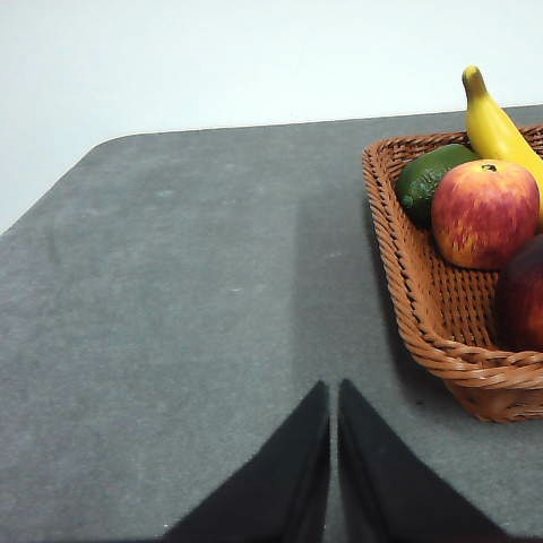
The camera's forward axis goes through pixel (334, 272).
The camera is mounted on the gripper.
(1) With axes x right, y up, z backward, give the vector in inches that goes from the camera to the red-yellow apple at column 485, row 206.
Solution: (3.7, 1.6, -12.6)
